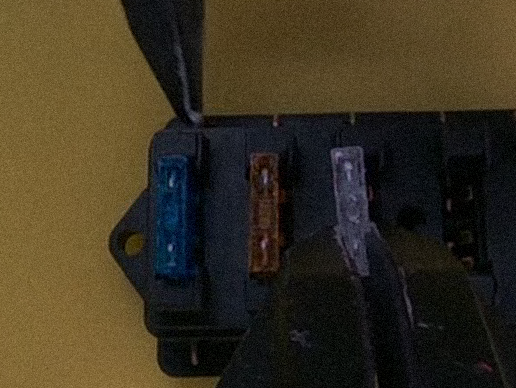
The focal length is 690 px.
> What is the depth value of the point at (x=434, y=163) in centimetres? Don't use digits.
twelve centimetres
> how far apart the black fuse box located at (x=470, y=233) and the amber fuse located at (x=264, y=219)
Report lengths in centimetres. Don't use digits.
four centimetres
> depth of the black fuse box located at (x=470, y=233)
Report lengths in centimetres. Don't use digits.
twelve centimetres
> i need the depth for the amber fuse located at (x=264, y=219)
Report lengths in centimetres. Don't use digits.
twelve centimetres
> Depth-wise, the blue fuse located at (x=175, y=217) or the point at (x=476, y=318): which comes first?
the point at (x=476, y=318)
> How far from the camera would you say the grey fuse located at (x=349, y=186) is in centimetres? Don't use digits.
ten centimetres
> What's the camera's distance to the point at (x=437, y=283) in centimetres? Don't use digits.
seven centimetres
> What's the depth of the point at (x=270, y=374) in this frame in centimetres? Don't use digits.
seven centimetres
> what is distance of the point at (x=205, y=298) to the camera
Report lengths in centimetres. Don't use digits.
twelve centimetres
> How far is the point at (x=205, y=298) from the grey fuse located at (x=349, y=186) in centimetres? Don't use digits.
three centimetres
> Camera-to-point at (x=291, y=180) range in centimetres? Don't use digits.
twelve centimetres
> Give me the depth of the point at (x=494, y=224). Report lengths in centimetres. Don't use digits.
twelve centimetres
